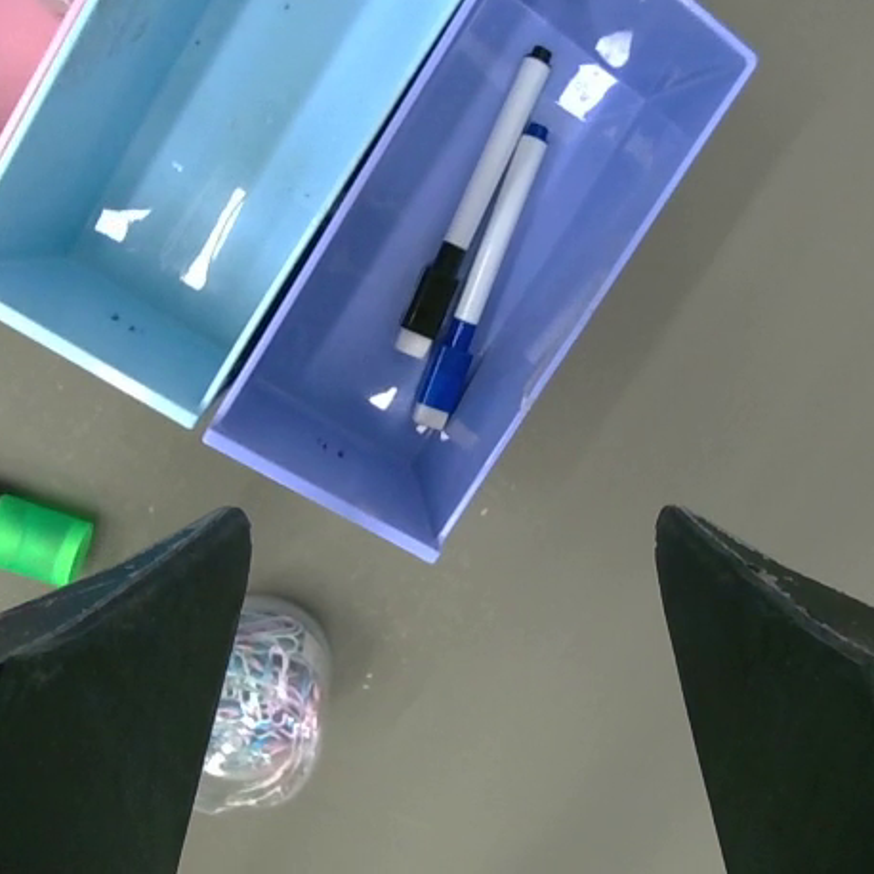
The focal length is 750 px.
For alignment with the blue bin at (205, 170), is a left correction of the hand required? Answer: yes
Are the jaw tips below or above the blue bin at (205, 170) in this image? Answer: below
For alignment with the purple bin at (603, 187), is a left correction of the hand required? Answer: no
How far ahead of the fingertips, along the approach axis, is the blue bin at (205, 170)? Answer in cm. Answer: 14.7 cm
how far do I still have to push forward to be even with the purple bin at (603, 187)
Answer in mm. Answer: 146 mm
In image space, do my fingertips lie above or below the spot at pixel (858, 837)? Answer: above
